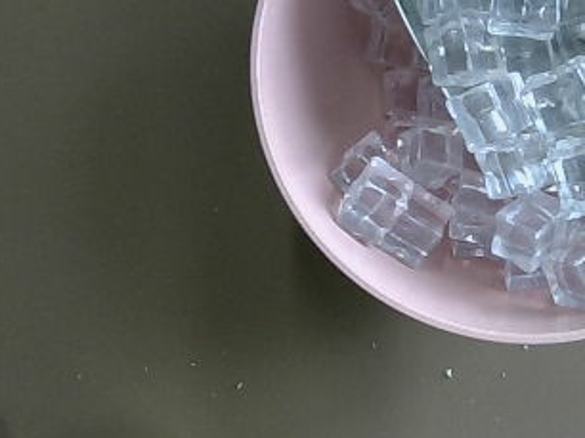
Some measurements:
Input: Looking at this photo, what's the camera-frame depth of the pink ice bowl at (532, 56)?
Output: 0.309 m.
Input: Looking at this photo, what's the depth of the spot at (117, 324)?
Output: 0.436 m.
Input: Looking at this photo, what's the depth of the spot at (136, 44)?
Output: 0.430 m.
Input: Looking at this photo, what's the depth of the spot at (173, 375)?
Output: 0.431 m.
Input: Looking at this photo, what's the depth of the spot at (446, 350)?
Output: 0.406 m.
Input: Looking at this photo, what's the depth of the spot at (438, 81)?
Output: 0.317 m.
